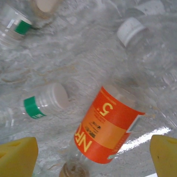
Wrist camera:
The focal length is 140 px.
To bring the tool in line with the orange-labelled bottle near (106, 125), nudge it right.
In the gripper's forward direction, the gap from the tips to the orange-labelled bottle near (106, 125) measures five centimetres.
